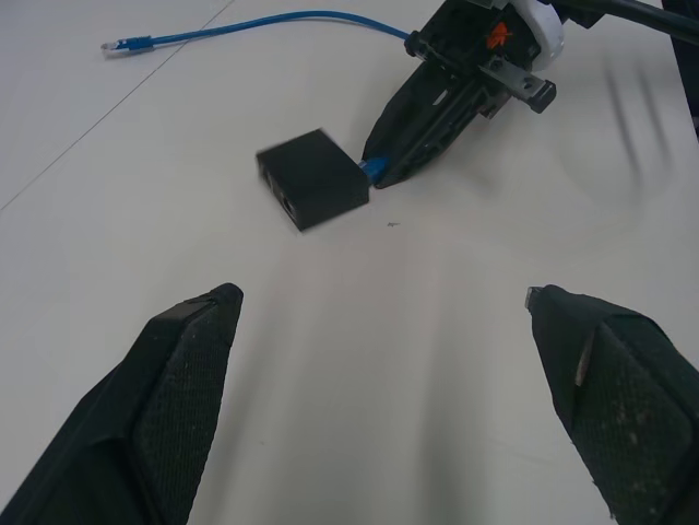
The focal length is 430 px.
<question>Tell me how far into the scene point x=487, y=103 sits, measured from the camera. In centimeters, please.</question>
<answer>23 cm</answer>
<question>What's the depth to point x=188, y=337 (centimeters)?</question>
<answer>7 cm</answer>
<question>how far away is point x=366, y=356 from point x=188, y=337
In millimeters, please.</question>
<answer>119 mm</answer>
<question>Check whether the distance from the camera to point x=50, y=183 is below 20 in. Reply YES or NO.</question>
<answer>YES</answer>
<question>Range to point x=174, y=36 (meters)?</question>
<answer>0.35 m</answer>
